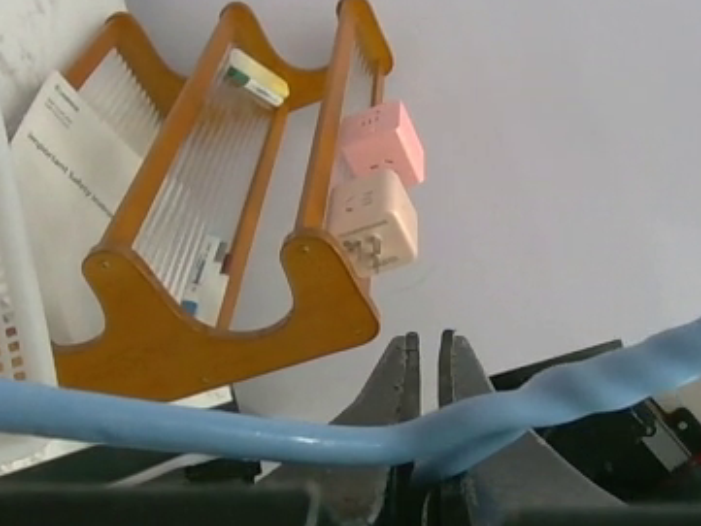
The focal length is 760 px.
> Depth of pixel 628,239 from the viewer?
86.8 centimeters
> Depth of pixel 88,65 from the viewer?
86.4 centimeters
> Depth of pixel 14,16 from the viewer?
80.4 centimeters
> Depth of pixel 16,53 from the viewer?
78.8 centimeters
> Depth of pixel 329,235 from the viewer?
52.8 centimeters
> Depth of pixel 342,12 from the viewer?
87.5 centimeters
